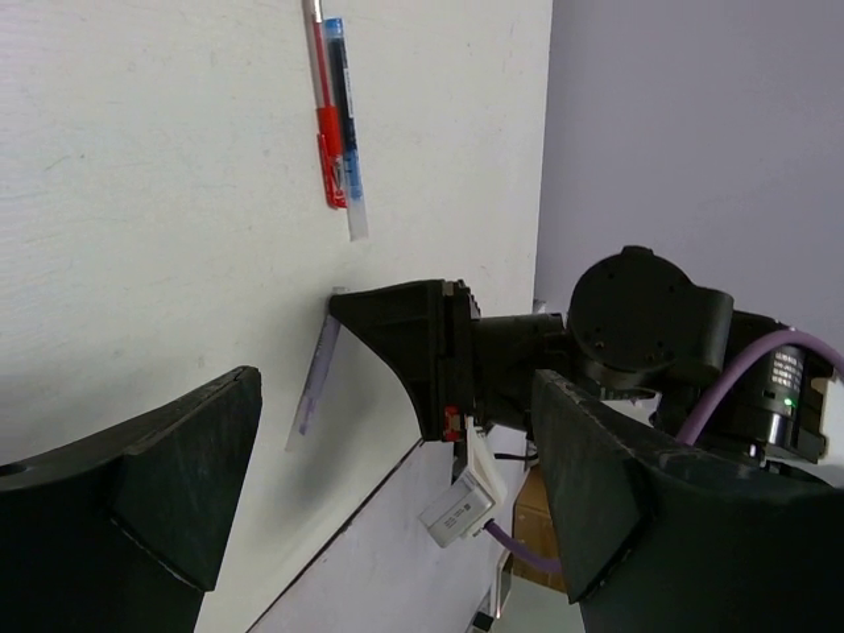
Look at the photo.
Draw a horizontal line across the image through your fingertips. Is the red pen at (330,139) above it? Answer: Yes
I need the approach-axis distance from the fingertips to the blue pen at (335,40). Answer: Approx. 25.3 centimeters
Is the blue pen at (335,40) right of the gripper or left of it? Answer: Left
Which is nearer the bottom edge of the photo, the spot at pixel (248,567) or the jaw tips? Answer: The spot at pixel (248,567)
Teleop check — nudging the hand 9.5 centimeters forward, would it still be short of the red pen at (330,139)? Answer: Yes
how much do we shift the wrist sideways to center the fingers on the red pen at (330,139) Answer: Left: 4.8 centimeters
